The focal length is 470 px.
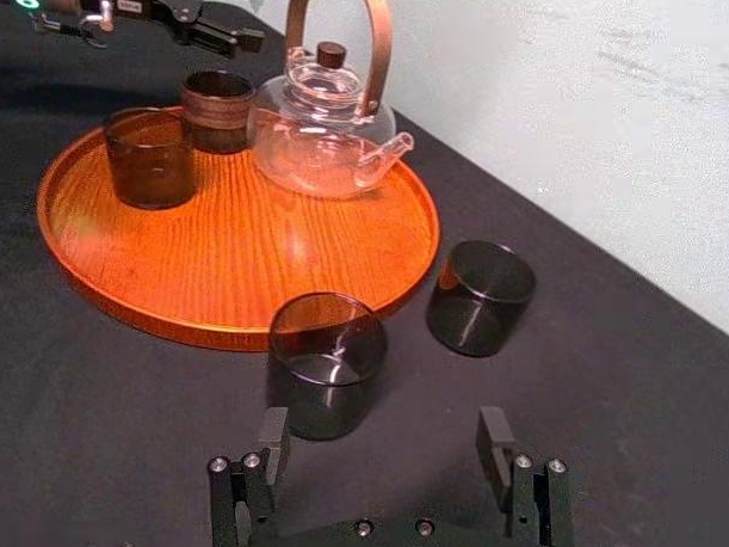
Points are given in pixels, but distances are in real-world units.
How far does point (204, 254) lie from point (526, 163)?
14.41 inches

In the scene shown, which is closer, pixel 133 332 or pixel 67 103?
pixel 133 332

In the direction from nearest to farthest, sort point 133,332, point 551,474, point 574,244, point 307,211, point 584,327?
point 551,474, point 133,332, point 584,327, point 307,211, point 574,244

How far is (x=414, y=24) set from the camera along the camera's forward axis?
587mm

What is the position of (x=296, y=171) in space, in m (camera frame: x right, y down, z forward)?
(-0.061, -0.091, 0.420)

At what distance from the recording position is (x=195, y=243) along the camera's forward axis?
0.37 m

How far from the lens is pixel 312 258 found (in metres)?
0.38

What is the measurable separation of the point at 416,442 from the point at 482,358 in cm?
8.9

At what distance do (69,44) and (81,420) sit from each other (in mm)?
568

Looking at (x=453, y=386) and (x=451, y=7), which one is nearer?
(x=453, y=386)

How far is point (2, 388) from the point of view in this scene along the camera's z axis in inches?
10.07

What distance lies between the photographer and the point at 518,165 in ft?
1.77

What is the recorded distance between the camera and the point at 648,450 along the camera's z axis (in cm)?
30.2

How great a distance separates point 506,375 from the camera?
12.95 inches

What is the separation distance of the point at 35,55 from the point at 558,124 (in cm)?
61.3

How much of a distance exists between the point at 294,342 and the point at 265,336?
18mm

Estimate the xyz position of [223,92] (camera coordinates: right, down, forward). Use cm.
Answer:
(-14.6, -18.7, 48.7)

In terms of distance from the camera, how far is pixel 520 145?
52.8 cm

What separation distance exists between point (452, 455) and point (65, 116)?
0.49m

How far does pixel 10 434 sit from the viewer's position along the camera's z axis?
239mm

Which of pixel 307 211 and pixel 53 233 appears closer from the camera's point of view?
pixel 53 233

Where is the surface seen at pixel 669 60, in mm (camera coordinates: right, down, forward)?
(259, -181, 396)

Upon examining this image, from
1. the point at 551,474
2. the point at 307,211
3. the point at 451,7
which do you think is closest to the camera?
the point at 551,474
